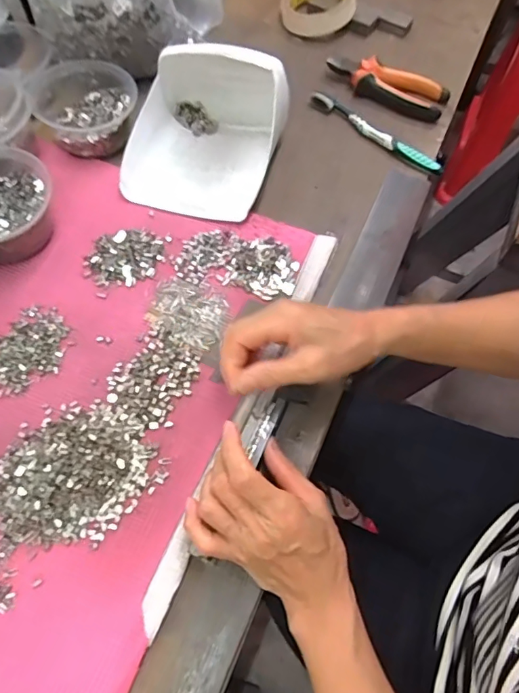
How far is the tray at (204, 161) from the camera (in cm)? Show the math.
Edge pixels: (235, 45), (179, 214)
True size across the view ≈ 18.9 cm
Size in pixels = √((235 − 179)² + (214 − 45)²) = 178 px
Focal length ≈ 480 px
Depth = focal length × true size / size in pixels = 480 × 18.9 / 178 = 51.0 cm
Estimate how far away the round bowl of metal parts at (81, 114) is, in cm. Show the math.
Edge pixels: (25, 89), (137, 89)
True size across the view ≈ 12.6 cm
Size in pixels = 137 − 25 = 112 px
Depth = focal length × true size / size in pixels = 480 × 12.6 / 112 = 54.0 cm
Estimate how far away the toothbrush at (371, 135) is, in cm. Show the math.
Edge pixels: (311, 96), (440, 173)
True size across the view ≈ 17.6 cm
Size in pixels = √((440 − 311)² + (173 − 96)²) = 150 px
Depth = focal length × true size / size in pixels = 480 × 17.6 / 150 = 56.3 cm
